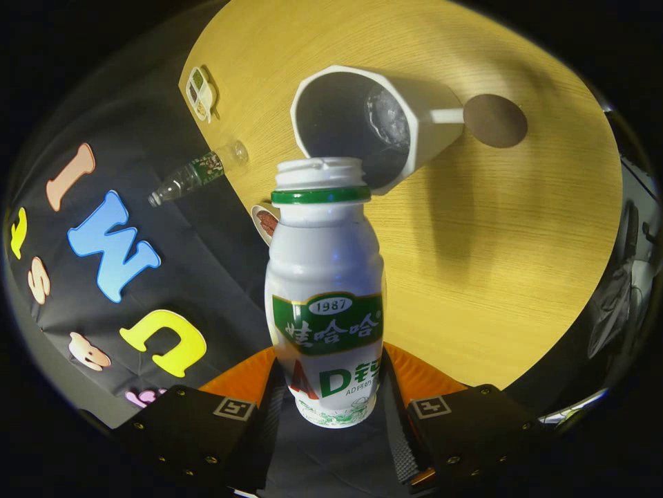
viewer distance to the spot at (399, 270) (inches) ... 12.7
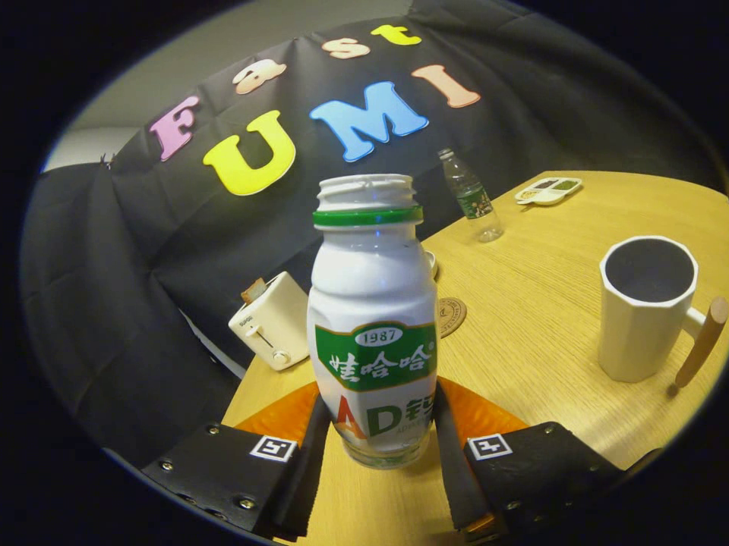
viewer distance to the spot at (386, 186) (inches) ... 3.1
